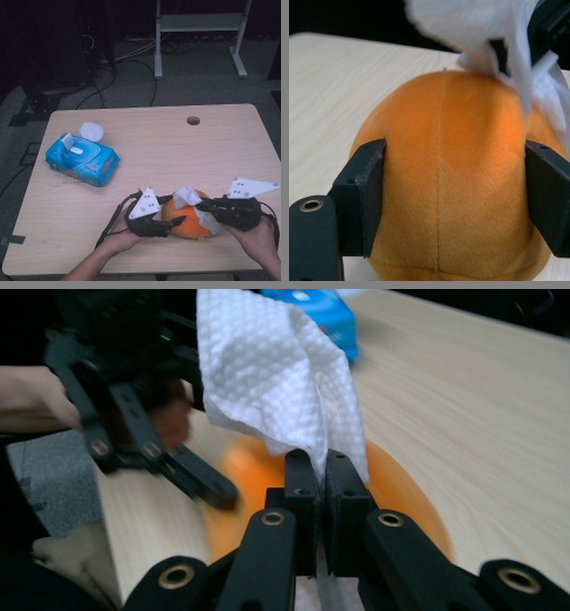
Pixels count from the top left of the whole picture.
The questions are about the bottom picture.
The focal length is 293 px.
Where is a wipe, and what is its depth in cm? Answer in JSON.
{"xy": [276, 370], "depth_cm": 10.0}
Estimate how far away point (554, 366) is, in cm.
35.8
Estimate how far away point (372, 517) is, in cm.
6.8
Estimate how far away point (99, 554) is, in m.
0.312
